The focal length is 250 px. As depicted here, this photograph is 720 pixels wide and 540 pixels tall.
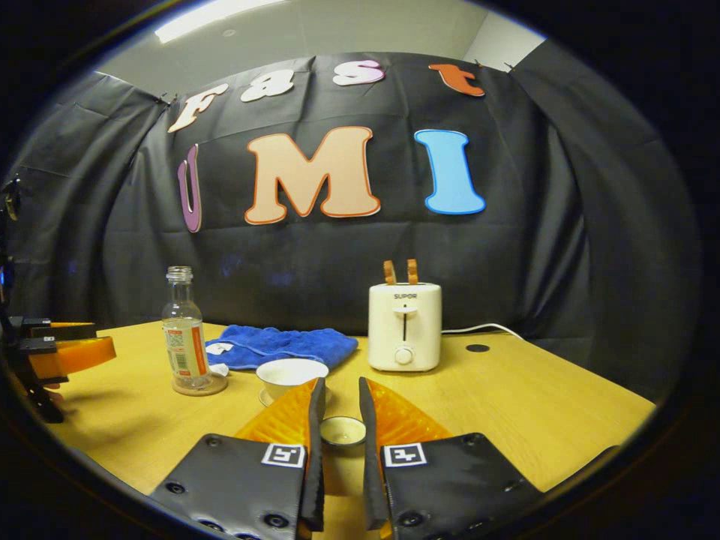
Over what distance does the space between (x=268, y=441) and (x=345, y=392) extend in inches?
11.33

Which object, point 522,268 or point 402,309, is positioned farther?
point 522,268

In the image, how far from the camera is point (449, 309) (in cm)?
61.0

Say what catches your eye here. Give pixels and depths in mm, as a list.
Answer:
- uncovered cup (291,375): 284 mm
- lid (343,430): 101 mm

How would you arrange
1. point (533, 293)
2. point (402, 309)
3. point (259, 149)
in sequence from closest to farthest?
point (402, 309) < point (533, 293) < point (259, 149)

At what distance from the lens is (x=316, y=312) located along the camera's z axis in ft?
2.16

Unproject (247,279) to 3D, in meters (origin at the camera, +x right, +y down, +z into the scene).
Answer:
(-0.341, 0.031, 0.663)

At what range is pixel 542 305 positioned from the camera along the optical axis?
539 mm

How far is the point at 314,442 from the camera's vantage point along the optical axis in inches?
2.68

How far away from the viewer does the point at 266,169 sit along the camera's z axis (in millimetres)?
619

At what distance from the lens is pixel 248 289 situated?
2.194ft

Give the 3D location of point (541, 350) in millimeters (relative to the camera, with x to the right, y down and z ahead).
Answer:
(408, 196, 386)

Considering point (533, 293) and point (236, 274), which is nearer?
point (533, 293)

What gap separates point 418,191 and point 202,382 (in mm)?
684

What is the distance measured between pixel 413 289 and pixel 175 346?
386 millimetres

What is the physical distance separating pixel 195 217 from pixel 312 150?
0.45 metres

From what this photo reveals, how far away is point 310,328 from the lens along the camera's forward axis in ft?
2.19

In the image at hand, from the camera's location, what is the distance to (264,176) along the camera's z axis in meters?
0.62
